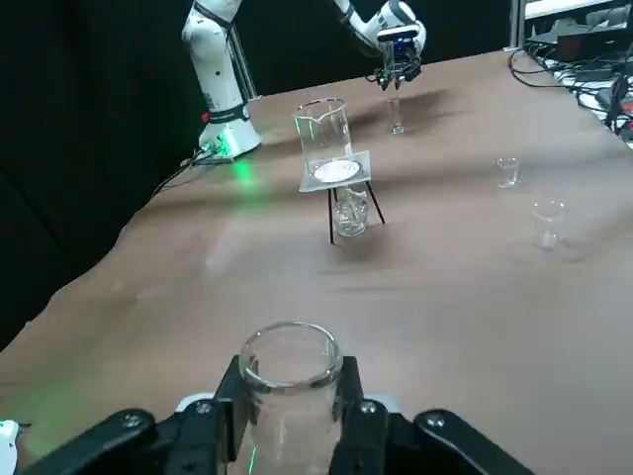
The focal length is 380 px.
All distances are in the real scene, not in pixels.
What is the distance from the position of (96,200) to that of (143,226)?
0.129m

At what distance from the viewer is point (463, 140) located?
98.2 centimetres

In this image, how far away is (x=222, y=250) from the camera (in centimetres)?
81.3

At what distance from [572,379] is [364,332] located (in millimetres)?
253

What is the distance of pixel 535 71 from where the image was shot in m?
1.260

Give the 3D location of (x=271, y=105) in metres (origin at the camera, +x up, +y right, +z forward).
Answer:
(0.588, -0.204, 1.683)

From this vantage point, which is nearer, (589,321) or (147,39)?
(589,321)

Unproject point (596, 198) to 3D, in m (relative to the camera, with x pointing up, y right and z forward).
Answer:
(0.072, 0.494, 0.672)

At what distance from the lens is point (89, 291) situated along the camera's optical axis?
0.803 meters

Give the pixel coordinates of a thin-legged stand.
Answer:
[375,203]

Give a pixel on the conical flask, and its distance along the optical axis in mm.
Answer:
(292,396), 127 mm

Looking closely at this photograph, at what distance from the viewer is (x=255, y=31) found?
167.3 cm

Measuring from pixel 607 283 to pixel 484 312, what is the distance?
172 millimetres

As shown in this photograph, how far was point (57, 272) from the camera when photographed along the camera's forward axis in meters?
0.853

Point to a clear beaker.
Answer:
(323, 135)

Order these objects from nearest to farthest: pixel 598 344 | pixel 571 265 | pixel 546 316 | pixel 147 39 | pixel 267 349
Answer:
pixel 267 349, pixel 598 344, pixel 546 316, pixel 571 265, pixel 147 39

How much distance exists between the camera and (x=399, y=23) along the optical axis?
1091mm

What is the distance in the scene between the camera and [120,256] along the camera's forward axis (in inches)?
35.19

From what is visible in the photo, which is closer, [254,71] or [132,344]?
[132,344]

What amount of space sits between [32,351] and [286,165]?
0.727 meters
